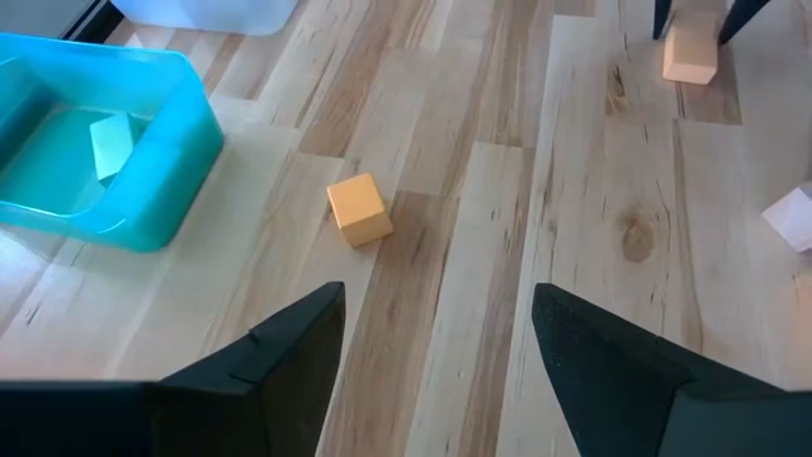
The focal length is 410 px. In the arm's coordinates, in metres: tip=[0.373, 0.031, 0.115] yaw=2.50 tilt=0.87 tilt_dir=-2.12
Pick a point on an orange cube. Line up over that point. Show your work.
Orange cube: pixel (358, 210)
Spot straight below the gripper: (455, 385)
Gap right in the image ≈ -0.052 m
Gap up in the image ≈ 0.093 m
Image right, in the arm's axes = (cos(yaw), sin(yaw)) = (cos(2.50), sin(2.50)) = (-0.801, 0.598)
Image up, in the arm's axes = (-sin(yaw), cos(yaw)) = (-0.598, -0.801)
Move = gap right × image right + gap up × image up = -0.052 × (-0.801, 0.598) + 0.093 × (-0.598, -0.801) = (-0.014, -0.106) m
Target = tip + move = (0.373, 0.031) + (-0.014, -0.106) = (0.359, -0.075) m
Distance to move = √((-0.014)² + (-0.106)²) = 0.107 m
Already lined up (within 0.02 m)? 0.107 ≥ 0.02, so no
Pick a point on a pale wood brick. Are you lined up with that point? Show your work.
Pale wood brick: pixel (692, 57)
Spot straight below the gripper: (455, 385)
Gap right in the image ≈ 0.180 m
Gap up in the image ≈ 0.215 m
Image right, in the arm's axes = (cos(yaw), sin(yaw)) = (cos(2.50), sin(2.50)) = (-0.801, 0.598)
Image up, in the arm's axes = (-sin(yaw), cos(yaw)) = (-0.598, -0.801)
Move = gap right × image right + gap up × image up = 0.180 × (-0.801, 0.598) + 0.215 × (-0.598, -0.801) = (-0.273, -0.065) m
Target = tip + move = (0.373, 0.031) + (-0.273, -0.065) = (0.100, -0.034) m
Distance to move = √((-0.273)² + (-0.065)²) = 0.281 m
Lined up (within 0.02 m)? 0.281 ≥ 0.02, so no
